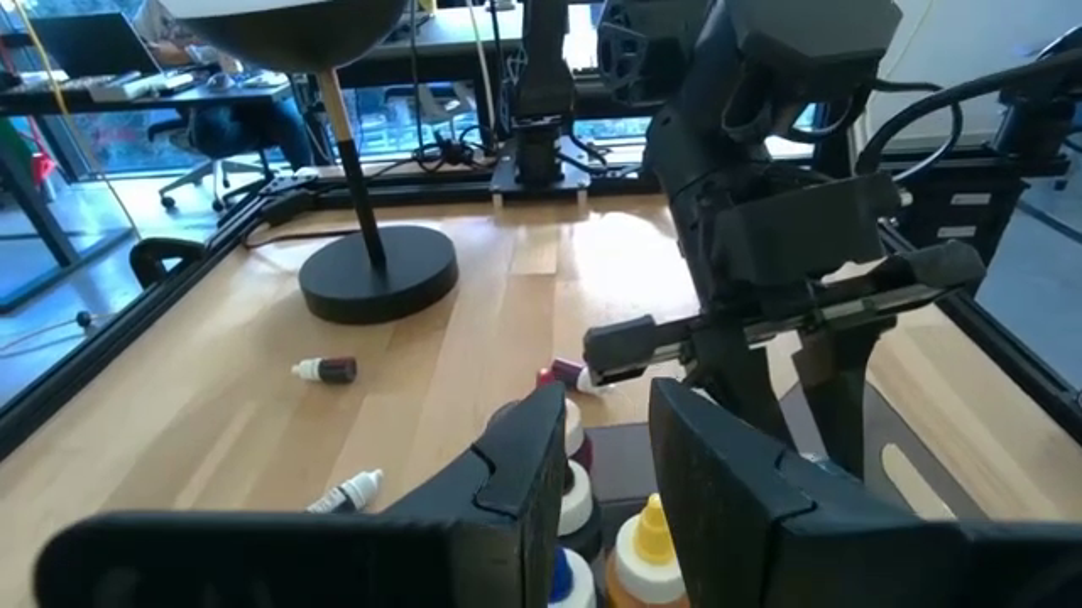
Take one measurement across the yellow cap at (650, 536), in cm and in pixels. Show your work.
Actual size ~ 1.9 cm
Endpoints: (643, 511), (659, 564)
Size in the image = sqrt((659 - 643)**2 + (564 - 511)**2) = 55 px
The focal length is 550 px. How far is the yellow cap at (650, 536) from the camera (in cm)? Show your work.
Depth = focal length * actual size / size in the image = 550 * 1.9 / 55 = 19.0 cm
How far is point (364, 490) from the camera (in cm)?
33.4
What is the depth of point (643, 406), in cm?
39.7
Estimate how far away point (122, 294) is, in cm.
247.5
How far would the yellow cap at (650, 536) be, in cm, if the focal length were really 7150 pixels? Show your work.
Depth = focal length * actual size / size in the image = 7150 * 1.9 / 55 = 247.0 cm
